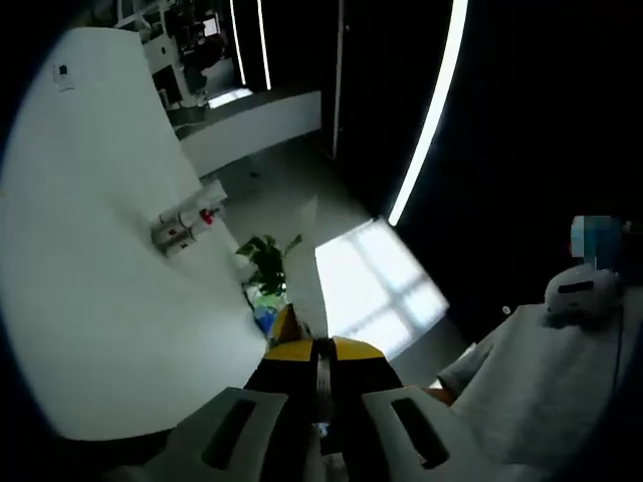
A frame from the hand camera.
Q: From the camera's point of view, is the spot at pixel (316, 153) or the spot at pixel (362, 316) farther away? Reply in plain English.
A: Comparing the spot at pixel (316, 153) and the spot at pixel (362, 316), the more distant object is the spot at pixel (316, 153).
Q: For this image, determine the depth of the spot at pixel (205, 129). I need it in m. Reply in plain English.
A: The distance between the lens and the spot at pixel (205, 129) is 2.16 meters.
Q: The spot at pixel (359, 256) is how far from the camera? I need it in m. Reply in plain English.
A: In camera coordinates, the spot at pixel (359, 256) has a depth of 2.75 meters.
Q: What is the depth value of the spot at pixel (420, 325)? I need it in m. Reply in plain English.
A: The spot at pixel (420, 325) lies at roughly 2.34 meters from the camera.
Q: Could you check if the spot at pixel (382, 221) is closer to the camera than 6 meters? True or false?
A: true
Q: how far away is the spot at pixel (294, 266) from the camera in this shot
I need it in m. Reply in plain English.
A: The spot at pixel (294, 266) appears at a camera distance of 0.13 meters.
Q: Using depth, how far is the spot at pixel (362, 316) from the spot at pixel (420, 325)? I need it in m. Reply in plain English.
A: The estimated distance from the spot at pixel (420, 325) to the spot at pixel (362, 316) is 0.78 meters.
